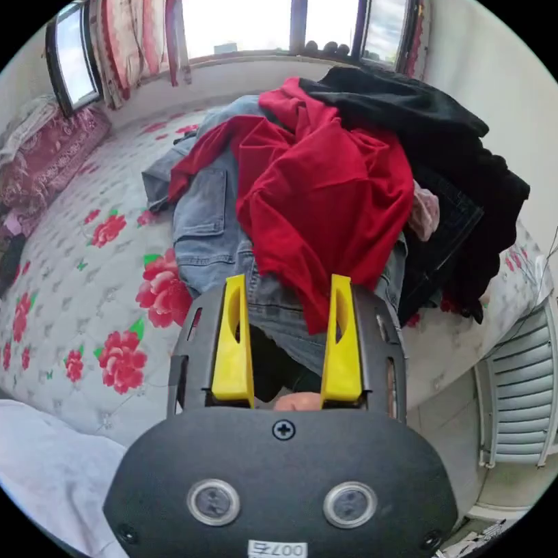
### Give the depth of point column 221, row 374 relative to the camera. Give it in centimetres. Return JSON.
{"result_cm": 6.4}

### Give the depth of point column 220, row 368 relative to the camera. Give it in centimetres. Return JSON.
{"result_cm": 6.6}

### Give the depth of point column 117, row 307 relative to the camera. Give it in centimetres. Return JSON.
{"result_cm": 34.6}

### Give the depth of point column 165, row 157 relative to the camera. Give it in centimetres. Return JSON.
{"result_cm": 44.3}

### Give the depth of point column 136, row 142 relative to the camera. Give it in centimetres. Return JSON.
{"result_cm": 82.1}

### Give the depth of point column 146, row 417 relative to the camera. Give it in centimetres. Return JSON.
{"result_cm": 24.6}

